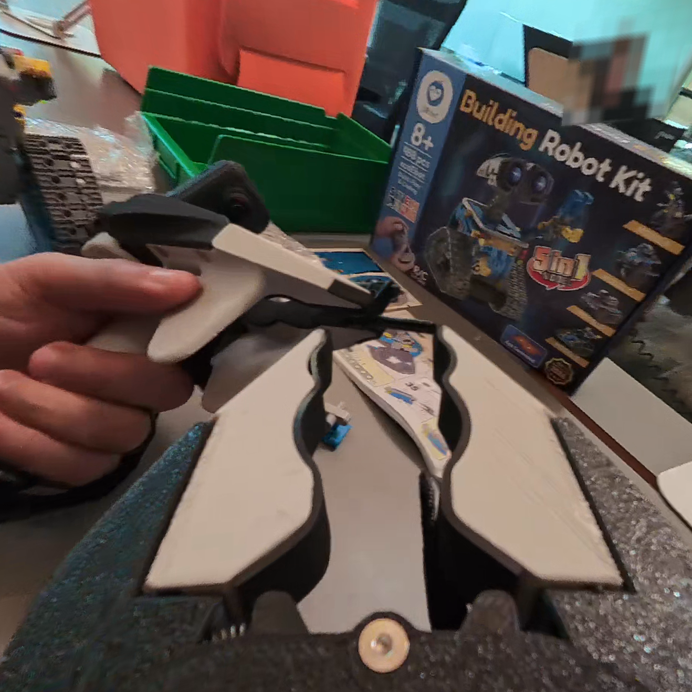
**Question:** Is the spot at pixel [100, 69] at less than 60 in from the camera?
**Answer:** yep

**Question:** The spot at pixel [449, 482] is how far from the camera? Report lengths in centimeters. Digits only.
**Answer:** 7.5

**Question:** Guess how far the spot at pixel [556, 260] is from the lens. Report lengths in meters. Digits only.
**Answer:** 0.401

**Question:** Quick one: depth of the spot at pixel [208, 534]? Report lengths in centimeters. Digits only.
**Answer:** 6.9

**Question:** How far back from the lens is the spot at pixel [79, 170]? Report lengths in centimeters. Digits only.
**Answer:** 35.9

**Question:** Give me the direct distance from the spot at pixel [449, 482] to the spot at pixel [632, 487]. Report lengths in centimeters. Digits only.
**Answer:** 3.3

